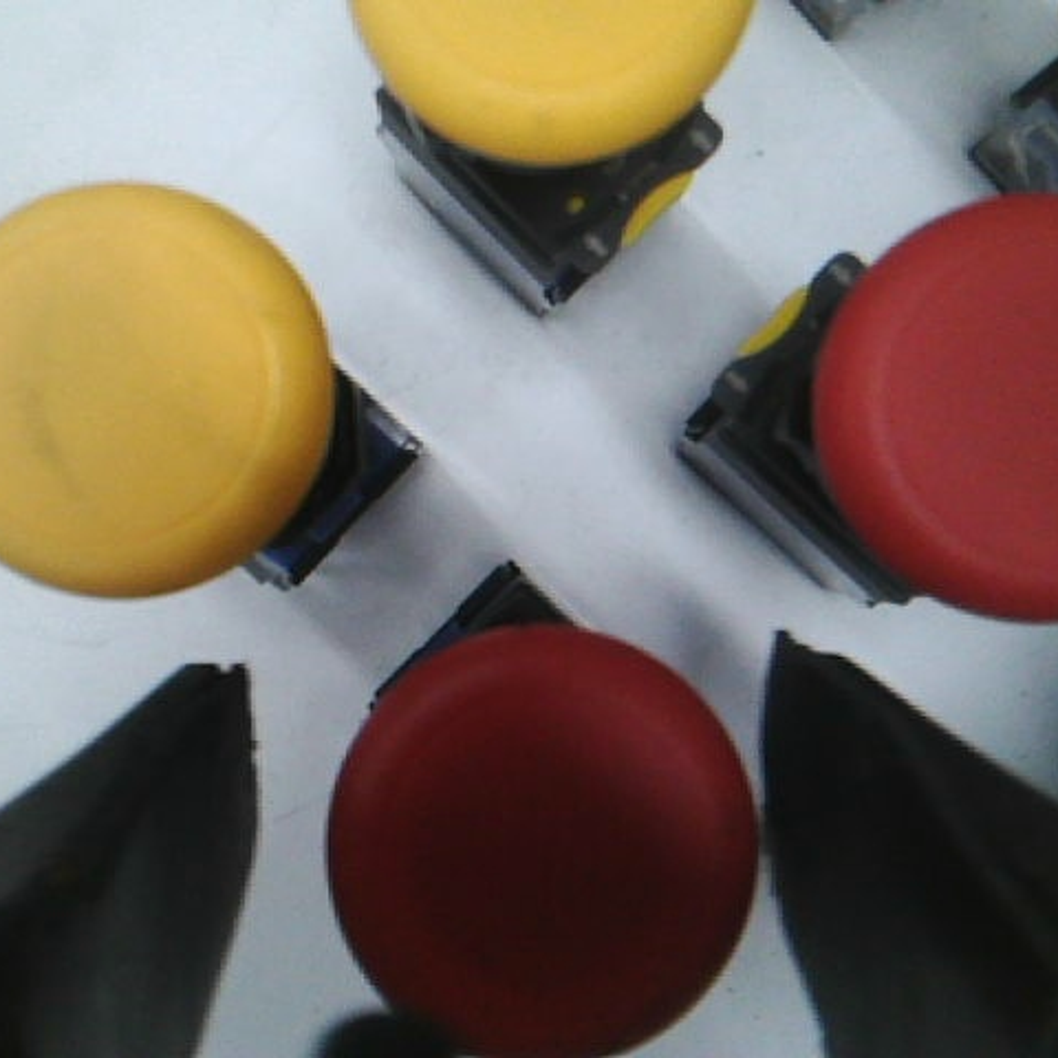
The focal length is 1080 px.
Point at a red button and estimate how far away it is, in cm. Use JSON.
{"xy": [543, 836], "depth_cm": 9.5}
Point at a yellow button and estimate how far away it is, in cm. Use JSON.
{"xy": [122, 386], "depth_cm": 9.6}
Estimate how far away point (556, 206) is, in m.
0.132
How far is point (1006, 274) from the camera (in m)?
0.094
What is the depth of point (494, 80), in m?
0.096
